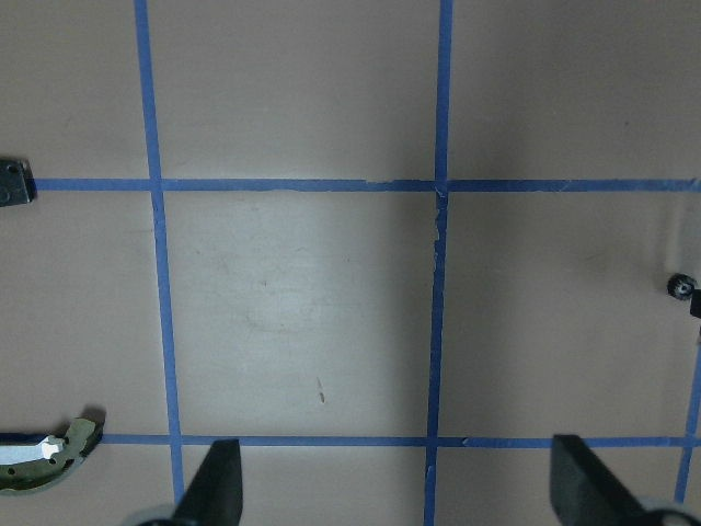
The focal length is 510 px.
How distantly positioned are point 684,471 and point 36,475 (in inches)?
23.91

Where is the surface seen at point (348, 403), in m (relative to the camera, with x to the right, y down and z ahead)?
(-0.004, 0.128, 0.470)

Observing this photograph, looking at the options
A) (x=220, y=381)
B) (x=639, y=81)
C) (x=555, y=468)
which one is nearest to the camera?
(x=555, y=468)

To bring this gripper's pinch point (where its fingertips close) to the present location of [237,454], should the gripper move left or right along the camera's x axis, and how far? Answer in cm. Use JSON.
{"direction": "left", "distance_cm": 4.5}

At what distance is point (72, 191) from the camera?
429 millimetres

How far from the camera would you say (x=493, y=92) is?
1.345 feet

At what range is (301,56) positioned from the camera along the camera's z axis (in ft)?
1.33

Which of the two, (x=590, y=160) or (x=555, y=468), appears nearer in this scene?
(x=555, y=468)

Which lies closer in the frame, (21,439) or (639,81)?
(639,81)

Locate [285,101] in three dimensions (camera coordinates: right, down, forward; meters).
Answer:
(-0.055, -0.133, 0.412)

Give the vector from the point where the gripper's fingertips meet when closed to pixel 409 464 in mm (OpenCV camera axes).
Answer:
(41, 132, 323)

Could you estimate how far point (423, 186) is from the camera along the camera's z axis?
427mm

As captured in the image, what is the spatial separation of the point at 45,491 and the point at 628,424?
22.11 inches

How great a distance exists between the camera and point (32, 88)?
0.41m

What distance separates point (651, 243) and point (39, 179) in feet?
1.72

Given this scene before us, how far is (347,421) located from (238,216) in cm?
21.3

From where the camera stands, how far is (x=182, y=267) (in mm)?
443

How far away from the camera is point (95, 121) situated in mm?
416

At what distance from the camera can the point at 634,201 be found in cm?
42.8

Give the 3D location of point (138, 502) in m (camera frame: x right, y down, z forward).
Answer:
(-0.210, 0.232, 0.495)

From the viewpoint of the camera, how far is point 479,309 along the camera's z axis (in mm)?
450

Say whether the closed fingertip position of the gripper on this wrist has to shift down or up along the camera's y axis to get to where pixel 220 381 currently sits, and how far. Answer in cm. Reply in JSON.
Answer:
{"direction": "down", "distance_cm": 5.0}

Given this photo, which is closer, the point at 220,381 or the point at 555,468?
the point at 555,468

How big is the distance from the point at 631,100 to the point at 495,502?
0.38 meters

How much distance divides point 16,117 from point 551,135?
0.44 metres

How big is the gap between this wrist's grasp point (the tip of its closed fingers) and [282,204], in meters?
0.30

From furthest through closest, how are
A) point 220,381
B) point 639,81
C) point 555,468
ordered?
1. point 220,381
2. point 639,81
3. point 555,468
